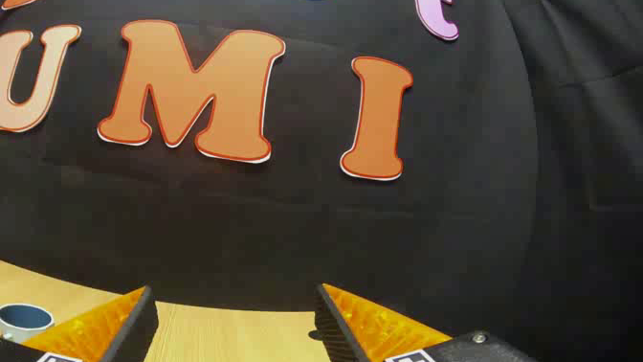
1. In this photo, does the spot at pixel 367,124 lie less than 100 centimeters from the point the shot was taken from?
yes
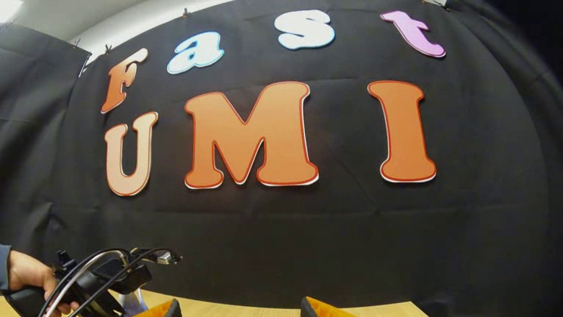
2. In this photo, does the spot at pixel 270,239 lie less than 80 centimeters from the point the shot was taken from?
yes
